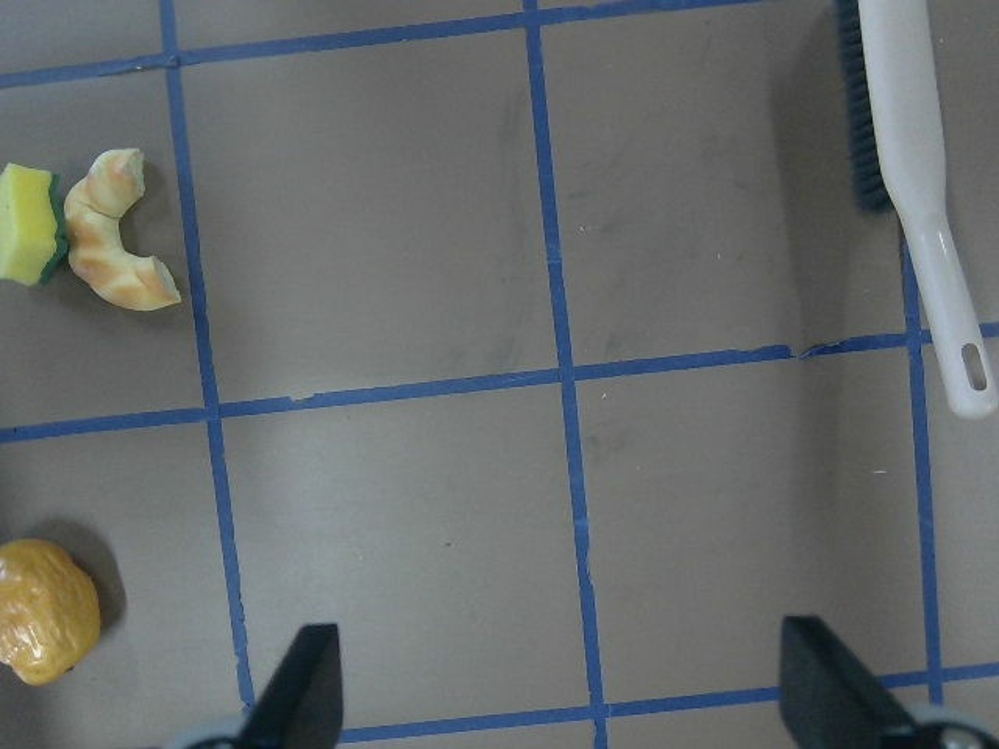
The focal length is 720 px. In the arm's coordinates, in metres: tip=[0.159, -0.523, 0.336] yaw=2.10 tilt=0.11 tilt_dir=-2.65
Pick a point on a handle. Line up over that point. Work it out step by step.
Handle: at (965, 370)
Where the gripper would land: (523, 464)
Error right in the picture ~ 0.254 m
Error up in the picture ~ 0.058 m
Picture right, in the arm's axes = (cos(yaw), sin(yaw)) = (cos(2.10), sin(2.10)) = (-0.505, 0.863)
Picture up, in the arm's axes = (-sin(yaw), cos(yaw)) = (-0.863, -0.505)
Move = error right * picture right + error up * picture up = 0.254 * (-0.505, 0.863) + 0.058 * (-0.863, -0.505) = (-0.178, 0.190) m
Goal = tip + move = (0.159, -0.523) + (-0.178, 0.190) = (-0.019, -0.333) m
Distance to move = sqrt((-0.178)**2 + 0.190**2) = 0.260 m
Lined up to begin with (within 0.02 m)? 0.260 >= 0.02, so no
